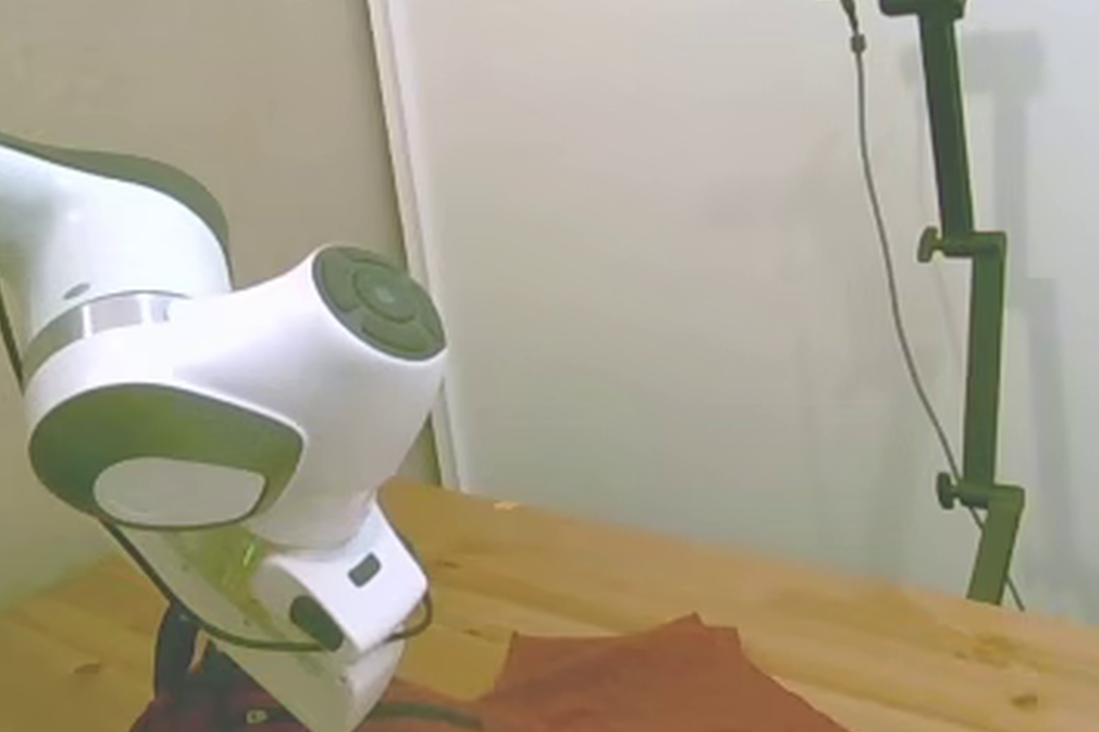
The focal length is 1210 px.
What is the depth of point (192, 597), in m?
0.661
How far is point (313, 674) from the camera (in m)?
0.635
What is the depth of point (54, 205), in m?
0.545
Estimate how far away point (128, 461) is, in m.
0.486
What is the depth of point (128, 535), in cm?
66.9
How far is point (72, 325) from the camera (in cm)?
50.7
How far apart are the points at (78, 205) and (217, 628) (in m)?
0.250
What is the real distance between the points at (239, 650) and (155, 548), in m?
0.072
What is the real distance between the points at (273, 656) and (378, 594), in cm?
8.1
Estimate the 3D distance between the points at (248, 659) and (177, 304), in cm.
23.7
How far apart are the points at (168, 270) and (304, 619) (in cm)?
18.8
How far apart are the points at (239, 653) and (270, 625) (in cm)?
3.4
